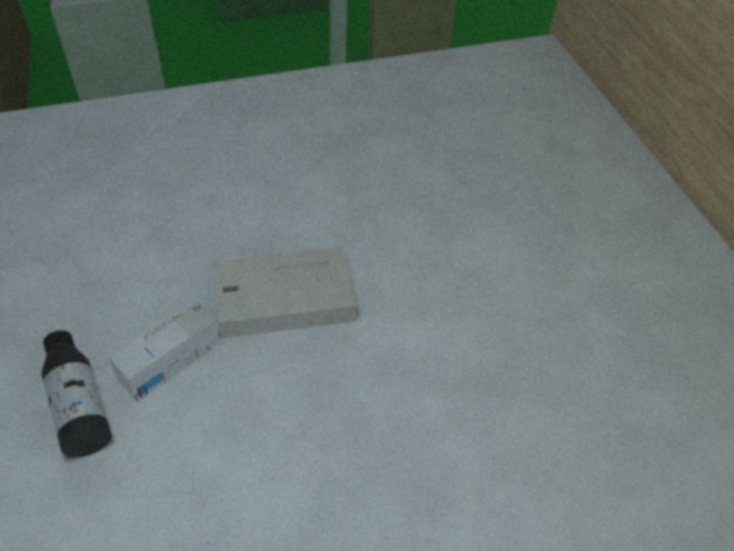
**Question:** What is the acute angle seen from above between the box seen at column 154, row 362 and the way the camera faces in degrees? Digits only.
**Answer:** 43

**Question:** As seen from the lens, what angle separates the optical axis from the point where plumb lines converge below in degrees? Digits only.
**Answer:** 41

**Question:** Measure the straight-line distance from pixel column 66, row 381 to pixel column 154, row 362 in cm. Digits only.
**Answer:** 8.5

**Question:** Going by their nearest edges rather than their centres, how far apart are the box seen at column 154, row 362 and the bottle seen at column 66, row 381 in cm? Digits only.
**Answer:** 2.0

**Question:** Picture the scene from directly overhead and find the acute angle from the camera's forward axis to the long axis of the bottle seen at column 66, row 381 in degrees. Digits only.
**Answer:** 30

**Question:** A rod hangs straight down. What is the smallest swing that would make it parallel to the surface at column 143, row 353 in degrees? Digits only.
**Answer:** 90

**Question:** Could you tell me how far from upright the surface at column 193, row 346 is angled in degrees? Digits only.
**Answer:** 0

